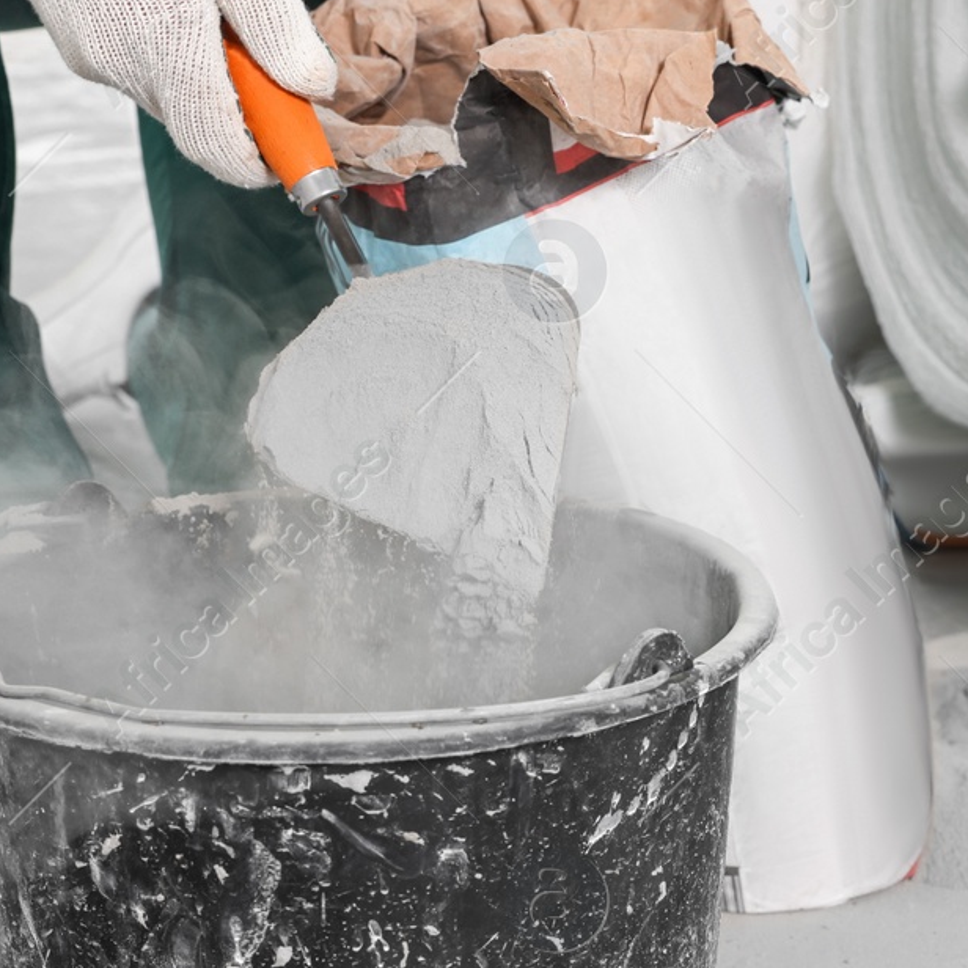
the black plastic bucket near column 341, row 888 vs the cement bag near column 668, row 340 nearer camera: The black plastic bucket
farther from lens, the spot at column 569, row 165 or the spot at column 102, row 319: The spot at column 102, row 319
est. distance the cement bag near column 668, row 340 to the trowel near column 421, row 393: 23 cm
